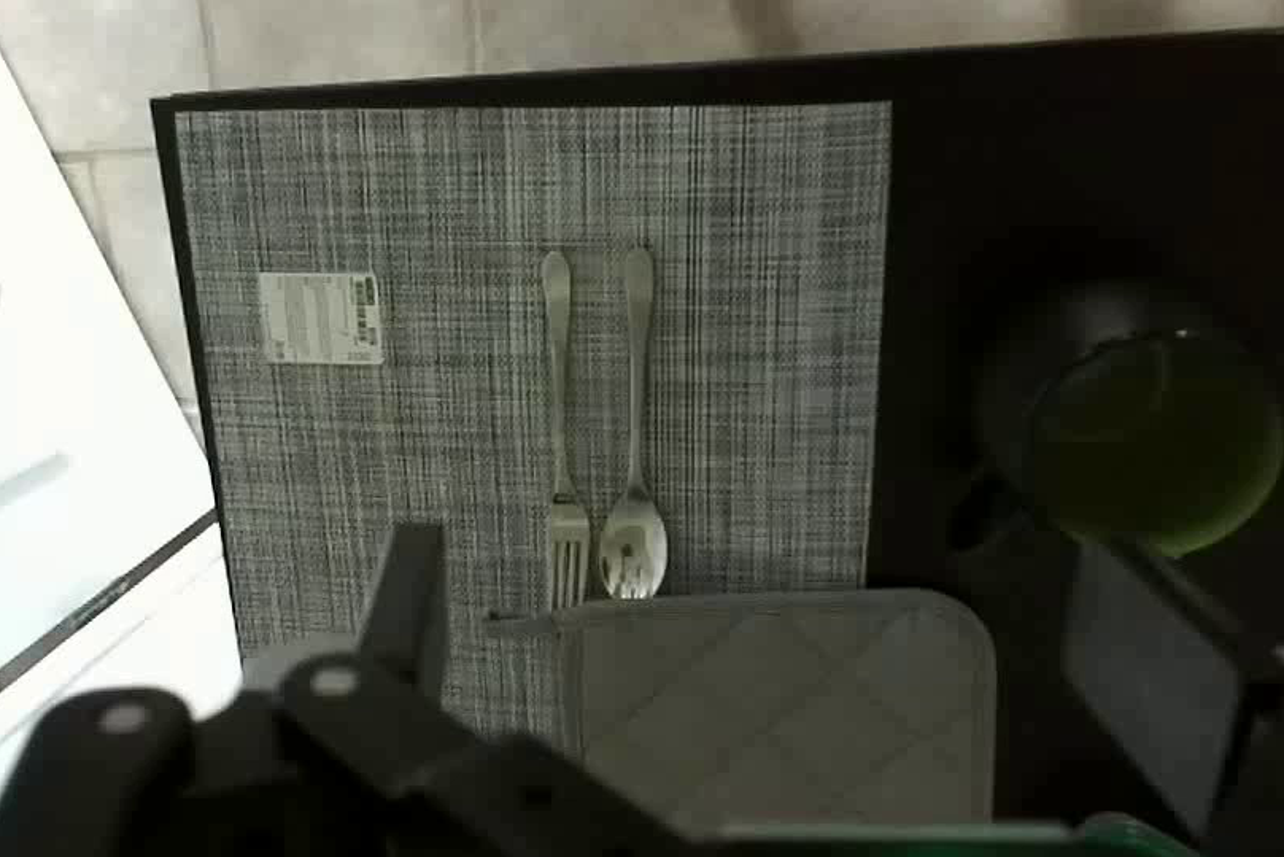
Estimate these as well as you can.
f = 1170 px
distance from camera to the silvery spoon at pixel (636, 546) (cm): 56
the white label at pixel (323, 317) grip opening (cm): 6
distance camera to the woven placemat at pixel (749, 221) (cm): 51
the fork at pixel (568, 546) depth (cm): 58
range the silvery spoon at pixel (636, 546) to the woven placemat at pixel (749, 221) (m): 0.16
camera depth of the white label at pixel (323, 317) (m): 0.57
